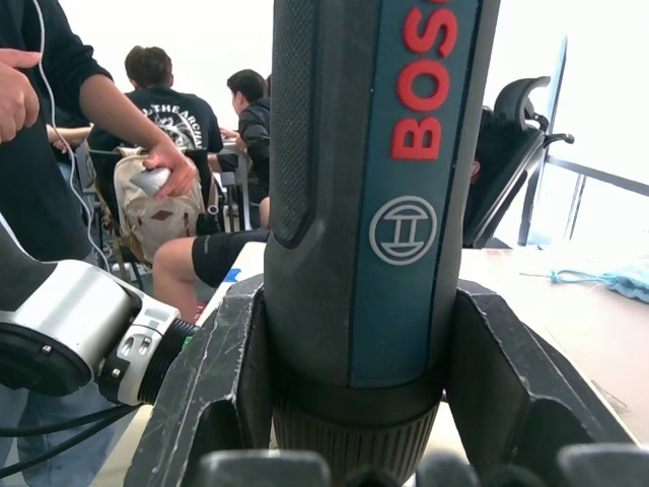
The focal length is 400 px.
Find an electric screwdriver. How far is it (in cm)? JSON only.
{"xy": [379, 80], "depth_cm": 5.6}
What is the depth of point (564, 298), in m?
0.52
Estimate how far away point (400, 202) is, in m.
0.06
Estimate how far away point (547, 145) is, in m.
1.06
